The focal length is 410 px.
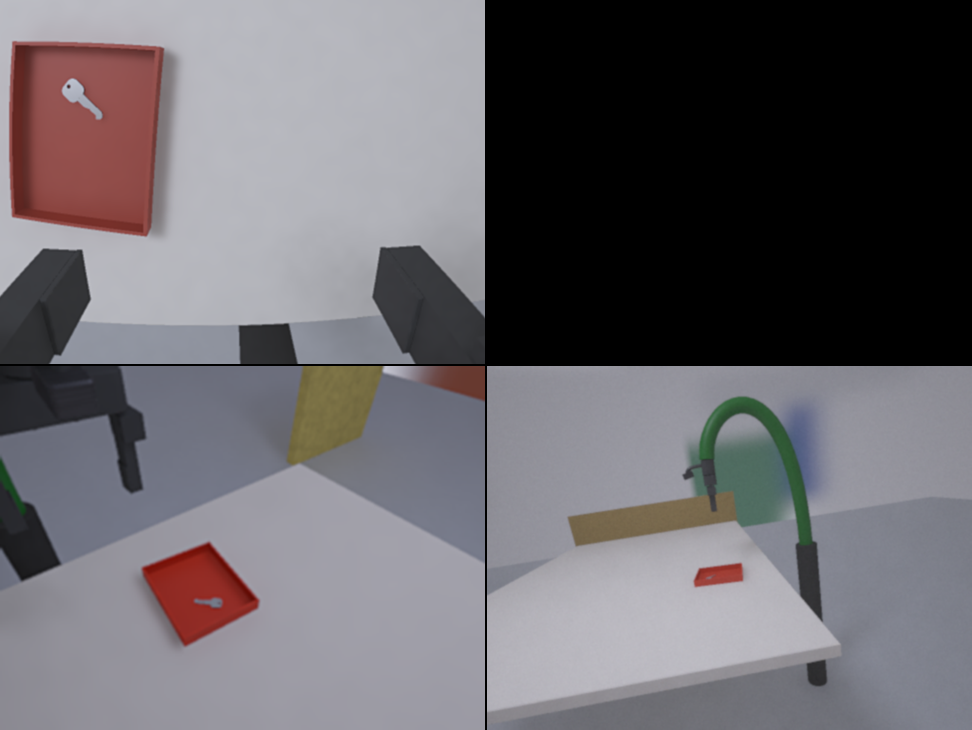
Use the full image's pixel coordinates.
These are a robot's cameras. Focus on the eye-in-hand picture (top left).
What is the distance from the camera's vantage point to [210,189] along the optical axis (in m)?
0.37

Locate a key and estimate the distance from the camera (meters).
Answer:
[80, 97], 0.333 meters

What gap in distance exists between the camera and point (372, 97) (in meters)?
0.35

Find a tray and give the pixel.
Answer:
(77, 146)

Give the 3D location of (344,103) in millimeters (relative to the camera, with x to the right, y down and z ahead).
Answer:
(91, -69, 350)

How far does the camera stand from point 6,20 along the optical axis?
0.32 metres

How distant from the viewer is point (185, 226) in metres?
0.38

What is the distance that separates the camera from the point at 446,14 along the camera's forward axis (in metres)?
0.33

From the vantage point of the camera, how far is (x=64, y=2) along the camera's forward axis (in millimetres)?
315

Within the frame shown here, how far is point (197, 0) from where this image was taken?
0.32 meters

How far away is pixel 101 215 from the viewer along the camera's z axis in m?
0.37
